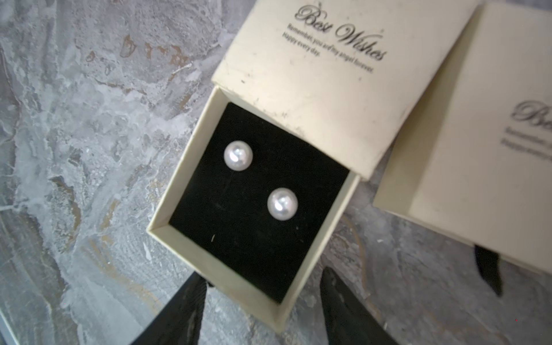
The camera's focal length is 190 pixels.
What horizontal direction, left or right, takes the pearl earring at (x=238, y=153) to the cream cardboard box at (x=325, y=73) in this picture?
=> Right.
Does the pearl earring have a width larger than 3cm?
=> No.
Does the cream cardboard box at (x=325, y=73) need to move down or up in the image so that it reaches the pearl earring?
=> Down.
